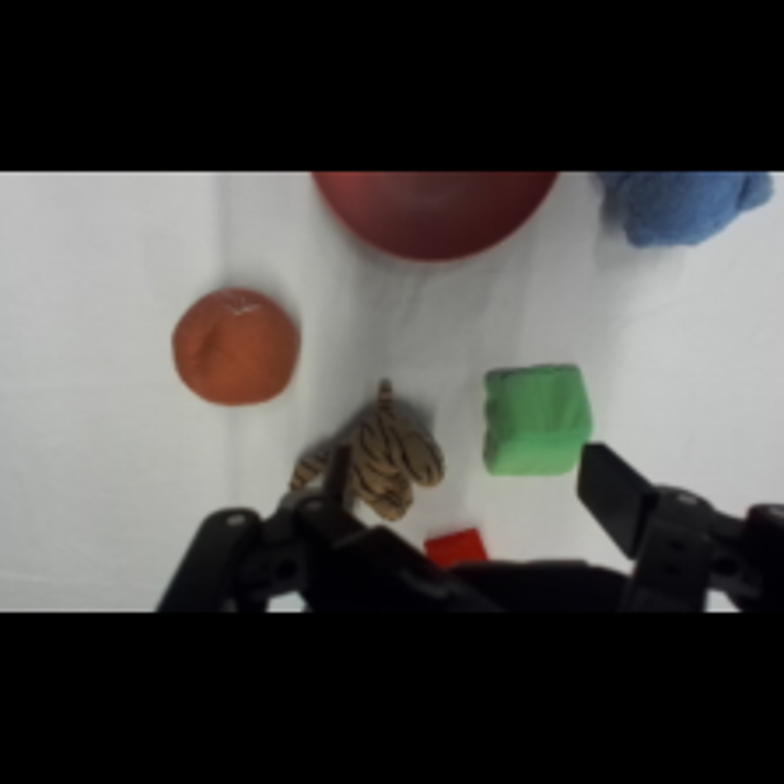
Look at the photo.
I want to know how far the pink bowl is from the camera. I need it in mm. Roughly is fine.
Around 337 mm.

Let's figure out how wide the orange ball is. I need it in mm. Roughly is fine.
Around 92 mm.

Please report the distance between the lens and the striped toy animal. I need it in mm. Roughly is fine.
Around 348 mm.

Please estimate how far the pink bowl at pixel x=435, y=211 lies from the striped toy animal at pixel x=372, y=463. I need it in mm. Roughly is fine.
Around 210 mm.

